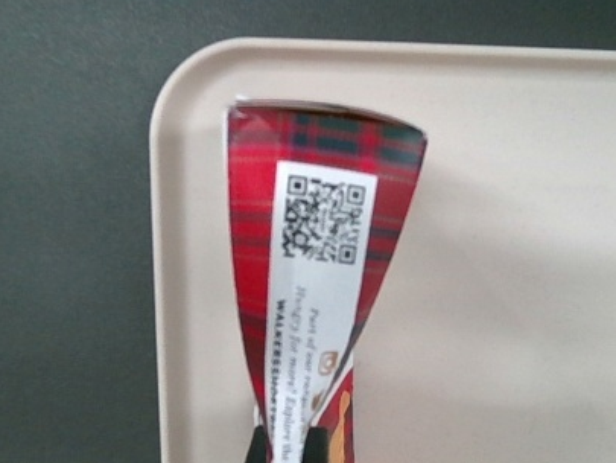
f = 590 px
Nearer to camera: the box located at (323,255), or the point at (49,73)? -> Looks like the box located at (323,255).
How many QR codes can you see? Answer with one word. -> One
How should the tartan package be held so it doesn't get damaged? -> Gently, without squeezing hard
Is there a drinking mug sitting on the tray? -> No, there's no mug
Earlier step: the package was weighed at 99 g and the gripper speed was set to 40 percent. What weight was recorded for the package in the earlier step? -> The package was recorded at 99 g.
